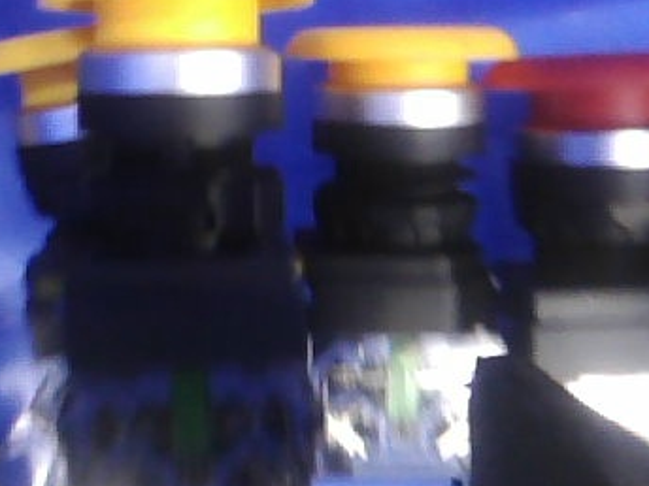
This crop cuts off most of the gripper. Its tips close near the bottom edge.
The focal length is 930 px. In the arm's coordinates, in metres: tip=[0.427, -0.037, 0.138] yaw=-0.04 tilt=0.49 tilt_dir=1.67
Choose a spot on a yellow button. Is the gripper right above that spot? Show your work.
Yellow button: at (155, 0)
Going straight down, the gripper lands at: (211, 469)
Error right in the image ≈ -0.009 m
Error up in the image ≈ 0.063 m
Image right, in the arm's axes = (cos(yaw), sin(yaw)) = (cos(-0.04), sin(-0.04)) = (0.999, -0.040)
Image up, in the arm's axes = (-sin(yaw), cos(yaw)) = (0.040, 0.999)
Move = error right * image right + error up * image up = -0.009 * (0.999, -0.040) + 0.063 * (0.040, 0.999) = (-0.006, 0.063) m
New position = tip + move = (0.427, -0.037) + (-0.006, 0.063) = (0.421, 0.026) m
Distance to move = sqrt((-0.006)^2 + 0.063^2) = 0.063 m
Lined up (within 0.02 m)? 0.063 >= 0.02, so no
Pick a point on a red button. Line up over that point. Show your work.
Red button: at (608, 91)
Going straight down, the gripper lands at: (211, 469)
Error right in the image ≈ 0.058 m
Error up in the image ≈ 0.055 m
Image right, in the arm's axes = (cos(yaw), sin(yaw)) = (cos(-0.04), sin(-0.04)) = (0.999, -0.040)
Image up, in the arm's axes = (-sin(yaw), cos(yaw)) = (0.040, 0.999)
Move = error right * image right + error up * image up = 0.058 * (0.999, -0.040) + 0.055 * (0.040, 0.999) = (0.060, 0.053) m
New position = tip + move = (0.427, -0.037) + (0.060, 0.053) = (0.487, 0.016) m
Distance to move = sqrt(0.060^2 + 0.053^2) = 0.080 m
Lined up before the move (within 0.02 m)? 0.080 >= 0.02, so no
